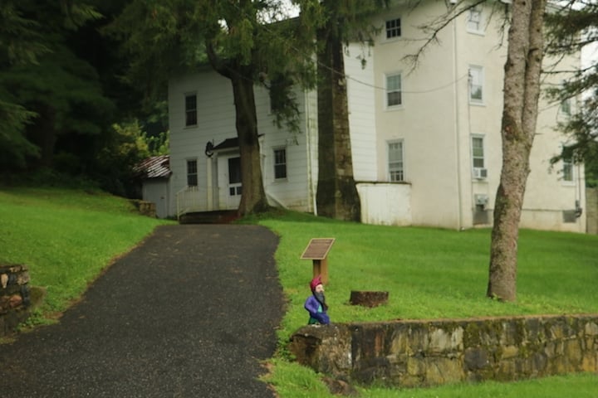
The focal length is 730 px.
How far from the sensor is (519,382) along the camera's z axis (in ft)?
32.0

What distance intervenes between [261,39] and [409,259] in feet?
28.6

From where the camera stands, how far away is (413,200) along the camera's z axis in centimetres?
2800

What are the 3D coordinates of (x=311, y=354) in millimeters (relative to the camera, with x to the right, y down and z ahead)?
(148, 1793, 8383)

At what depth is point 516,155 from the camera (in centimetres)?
1222

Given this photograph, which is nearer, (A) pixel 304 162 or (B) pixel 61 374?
(B) pixel 61 374

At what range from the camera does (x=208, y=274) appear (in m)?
13.5

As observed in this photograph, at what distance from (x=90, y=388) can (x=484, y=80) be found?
78.3 ft

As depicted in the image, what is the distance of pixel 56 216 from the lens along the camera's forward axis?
18625 mm

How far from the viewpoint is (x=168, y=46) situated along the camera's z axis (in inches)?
922

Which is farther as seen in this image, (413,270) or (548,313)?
(413,270)

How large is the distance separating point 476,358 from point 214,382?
3.92 meters

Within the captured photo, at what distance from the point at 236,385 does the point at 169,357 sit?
1.22 metres

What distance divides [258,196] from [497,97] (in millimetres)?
10790

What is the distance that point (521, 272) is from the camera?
15.9m

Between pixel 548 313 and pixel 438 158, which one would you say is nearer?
pixel 548 313

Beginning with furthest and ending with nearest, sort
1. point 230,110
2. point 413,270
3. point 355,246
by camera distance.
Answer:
point 230,110 → point 355,246 → point 413,270

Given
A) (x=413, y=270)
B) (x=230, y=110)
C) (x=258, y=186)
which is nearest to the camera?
(x=413, y=270)

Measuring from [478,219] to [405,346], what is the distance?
1894 centimetres

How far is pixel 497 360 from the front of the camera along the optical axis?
9961 millimetres

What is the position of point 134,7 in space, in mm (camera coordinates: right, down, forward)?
(-5074, -5917, 22406)

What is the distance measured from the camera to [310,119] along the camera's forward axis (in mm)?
27188

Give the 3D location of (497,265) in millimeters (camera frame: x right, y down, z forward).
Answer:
(3336, 1121, 12211)
